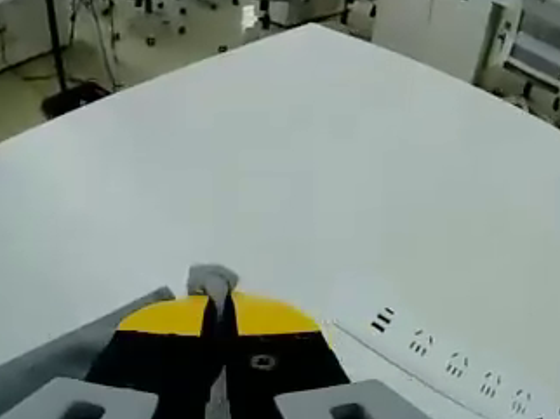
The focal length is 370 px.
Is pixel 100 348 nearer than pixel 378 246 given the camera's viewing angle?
Yes

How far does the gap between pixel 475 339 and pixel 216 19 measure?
10.308 ft

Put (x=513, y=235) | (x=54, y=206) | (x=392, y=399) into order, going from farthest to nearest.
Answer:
(x=513, y=235) > (x=54, y=206) > (x=392, y=399)

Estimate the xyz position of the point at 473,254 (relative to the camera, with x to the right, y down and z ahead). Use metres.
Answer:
(0.216, 0.059, 0.370)

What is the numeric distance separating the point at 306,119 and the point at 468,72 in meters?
2.089

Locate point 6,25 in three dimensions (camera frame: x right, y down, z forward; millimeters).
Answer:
(-1907, -1235, 1815)

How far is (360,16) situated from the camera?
8.995ft

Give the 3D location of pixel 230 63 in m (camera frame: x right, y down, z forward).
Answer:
(-0.086, -0.264, 0.626)

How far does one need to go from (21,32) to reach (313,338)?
290.2 centimetres

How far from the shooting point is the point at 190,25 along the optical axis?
2.674m

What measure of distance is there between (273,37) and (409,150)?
0.429 meters

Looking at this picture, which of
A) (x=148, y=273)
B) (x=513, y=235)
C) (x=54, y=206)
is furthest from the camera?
(x=513, y=235)

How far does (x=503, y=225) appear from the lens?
15.94 inches

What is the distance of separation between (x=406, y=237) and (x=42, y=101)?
2.166 m

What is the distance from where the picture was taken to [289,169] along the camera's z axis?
17.28 inches

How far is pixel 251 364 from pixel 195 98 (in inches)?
19.79

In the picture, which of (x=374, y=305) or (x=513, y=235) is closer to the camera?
(x=374, y=305)

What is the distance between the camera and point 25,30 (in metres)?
1.948

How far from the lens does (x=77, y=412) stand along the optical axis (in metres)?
0.057

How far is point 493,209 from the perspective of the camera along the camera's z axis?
16.61 inches

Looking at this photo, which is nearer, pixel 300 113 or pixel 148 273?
pixel 148 273

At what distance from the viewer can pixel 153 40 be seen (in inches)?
93.96

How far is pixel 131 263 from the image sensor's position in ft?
1.045
